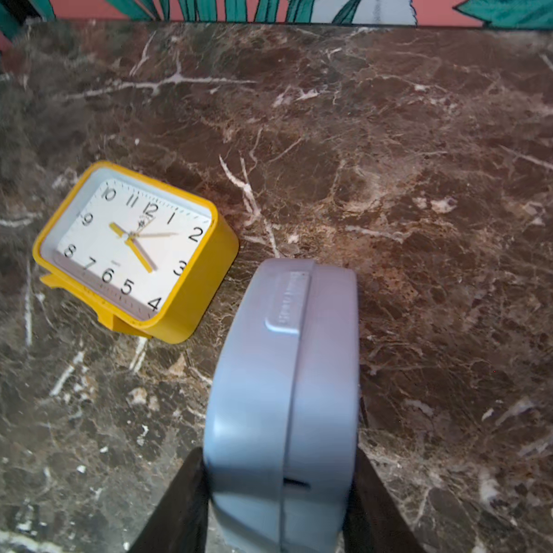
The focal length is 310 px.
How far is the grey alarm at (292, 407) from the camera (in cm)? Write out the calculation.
True span: about 3.7 cm
Endpoints: (208, 402), (359, 411)
Span in the image = sqrt((359 - 208)^2 + (411 - 402)^2) = 151 px
Distance = focal length * true span / span in the image = 310 * 3.7 / 151 = 7.6 cm
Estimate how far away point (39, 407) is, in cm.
24.7
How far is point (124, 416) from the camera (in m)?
0.227
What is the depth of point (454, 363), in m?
0.189
